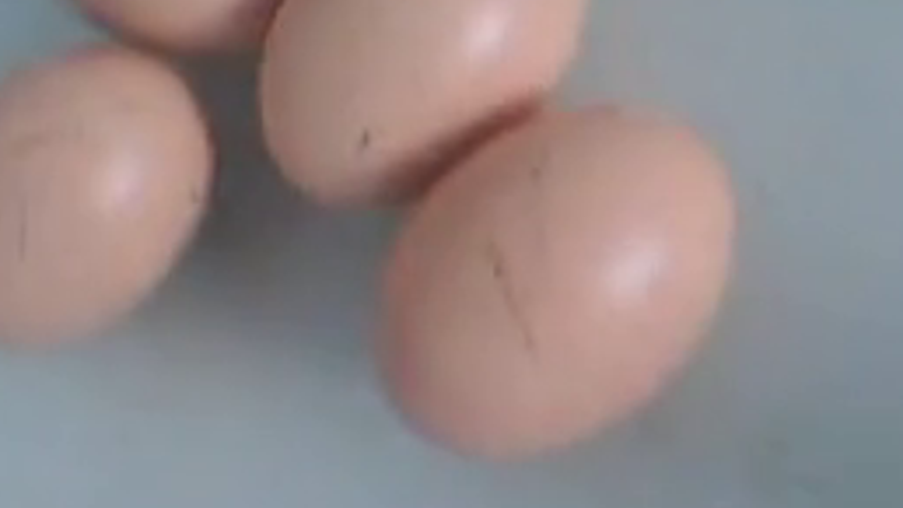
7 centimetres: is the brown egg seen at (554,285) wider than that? no
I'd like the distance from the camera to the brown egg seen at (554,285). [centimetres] 23
